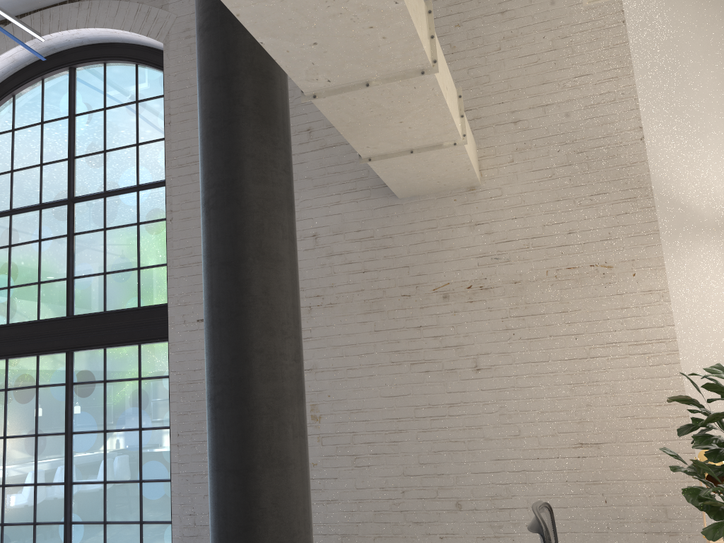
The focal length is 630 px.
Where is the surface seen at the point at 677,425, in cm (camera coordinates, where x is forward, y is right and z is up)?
(379, 191, -87)

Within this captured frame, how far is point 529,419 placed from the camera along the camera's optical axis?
4.06 meters

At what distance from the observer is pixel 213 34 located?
3.51m

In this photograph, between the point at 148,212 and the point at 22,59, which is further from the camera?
the point at 22,59

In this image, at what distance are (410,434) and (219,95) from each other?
249cm

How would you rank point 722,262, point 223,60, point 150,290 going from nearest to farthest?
1. point 223,60
2. point 722,262
3. point 150,290

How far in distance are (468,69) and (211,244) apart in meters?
2.38

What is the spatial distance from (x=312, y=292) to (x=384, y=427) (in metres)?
1.11

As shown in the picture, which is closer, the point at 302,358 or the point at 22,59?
the point at 302,358

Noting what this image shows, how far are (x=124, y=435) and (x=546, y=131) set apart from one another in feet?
13.6

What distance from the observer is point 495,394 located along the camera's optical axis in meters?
4.14

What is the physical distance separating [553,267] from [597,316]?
0.42 m

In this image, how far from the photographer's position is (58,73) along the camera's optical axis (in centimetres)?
614

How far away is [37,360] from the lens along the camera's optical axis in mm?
5690

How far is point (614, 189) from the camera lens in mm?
4108

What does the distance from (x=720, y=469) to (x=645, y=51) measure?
3.23 meters

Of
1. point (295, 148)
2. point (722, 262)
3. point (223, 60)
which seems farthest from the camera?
point (295, 148)

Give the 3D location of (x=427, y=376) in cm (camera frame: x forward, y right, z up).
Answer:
(429, 45, -65)

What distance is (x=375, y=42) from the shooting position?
2.48m

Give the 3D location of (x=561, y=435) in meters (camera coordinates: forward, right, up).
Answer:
(3.98, 1.26, -0.98)

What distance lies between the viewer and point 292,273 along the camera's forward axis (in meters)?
3.40

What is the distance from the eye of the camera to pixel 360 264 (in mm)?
4560

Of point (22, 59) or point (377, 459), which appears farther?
point (22, 59)
